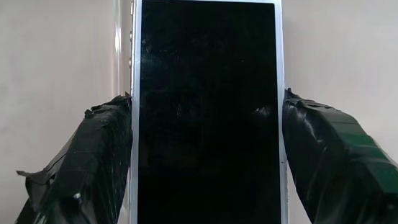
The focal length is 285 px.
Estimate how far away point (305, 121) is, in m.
0.082
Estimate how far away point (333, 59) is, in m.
0.132
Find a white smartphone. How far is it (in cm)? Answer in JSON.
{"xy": [206, 115], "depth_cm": 9.8}
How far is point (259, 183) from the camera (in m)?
0.096
